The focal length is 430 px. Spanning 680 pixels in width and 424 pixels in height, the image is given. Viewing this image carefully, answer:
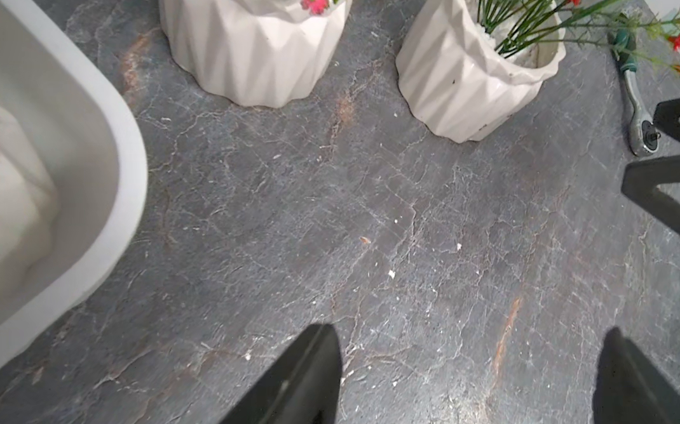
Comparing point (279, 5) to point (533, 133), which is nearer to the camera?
point (279, 5)

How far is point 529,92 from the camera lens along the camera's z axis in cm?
28.0

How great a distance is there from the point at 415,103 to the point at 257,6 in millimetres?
141

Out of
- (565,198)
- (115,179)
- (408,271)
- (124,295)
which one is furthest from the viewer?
(565,198)

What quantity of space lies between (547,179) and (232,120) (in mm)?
265

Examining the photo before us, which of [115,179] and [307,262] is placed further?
[307,262]

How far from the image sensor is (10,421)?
0.195 metres

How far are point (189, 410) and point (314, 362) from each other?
156 millimetres

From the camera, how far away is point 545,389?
28.2 centimetres

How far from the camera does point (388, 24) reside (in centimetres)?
36.1

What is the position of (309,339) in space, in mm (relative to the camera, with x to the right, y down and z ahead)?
(-5, 24, 89)

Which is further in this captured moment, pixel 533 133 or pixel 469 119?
pixel 533 133

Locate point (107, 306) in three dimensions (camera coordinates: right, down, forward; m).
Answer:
(-0.104, 0.042, 0.224)

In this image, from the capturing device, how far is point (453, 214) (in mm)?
317

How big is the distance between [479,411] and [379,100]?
22.5 cm

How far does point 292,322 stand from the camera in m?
0.248

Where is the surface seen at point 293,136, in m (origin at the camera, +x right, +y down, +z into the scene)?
(-0.027, -0.046, 0.299)

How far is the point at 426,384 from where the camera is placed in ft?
0.842

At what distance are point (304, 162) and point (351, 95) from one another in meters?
0.070

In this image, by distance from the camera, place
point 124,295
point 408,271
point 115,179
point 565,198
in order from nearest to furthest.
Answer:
1. point 115,179
2. point 124,295
3. point 408,271
4. point 565,198

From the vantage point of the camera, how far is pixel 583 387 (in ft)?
0.959

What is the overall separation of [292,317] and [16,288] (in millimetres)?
115

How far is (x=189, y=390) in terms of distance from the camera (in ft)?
0.715
